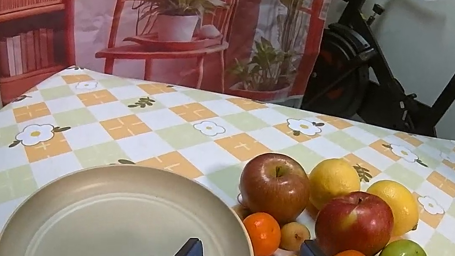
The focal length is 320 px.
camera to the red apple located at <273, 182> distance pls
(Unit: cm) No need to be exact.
27 cm
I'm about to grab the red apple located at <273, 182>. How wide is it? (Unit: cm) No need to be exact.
6 cm
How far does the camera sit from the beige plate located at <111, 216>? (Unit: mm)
253 mm
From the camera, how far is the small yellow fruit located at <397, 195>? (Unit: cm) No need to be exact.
29 cm
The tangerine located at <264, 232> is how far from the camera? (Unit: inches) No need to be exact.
10 in
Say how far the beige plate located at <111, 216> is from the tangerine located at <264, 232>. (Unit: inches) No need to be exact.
5 in
